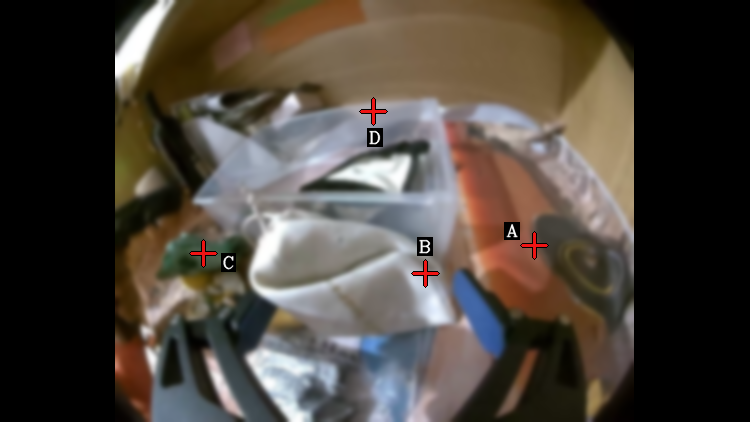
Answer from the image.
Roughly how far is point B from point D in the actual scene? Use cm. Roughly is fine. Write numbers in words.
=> twenty centimetres
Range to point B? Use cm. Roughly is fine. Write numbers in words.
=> ten centimetres
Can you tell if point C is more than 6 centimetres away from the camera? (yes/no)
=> yes
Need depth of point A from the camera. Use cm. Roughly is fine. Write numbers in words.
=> thirteen centimetres
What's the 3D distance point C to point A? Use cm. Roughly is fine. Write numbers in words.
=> thirty-one centimetres
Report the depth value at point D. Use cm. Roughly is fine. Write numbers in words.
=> twenty-two centimetres
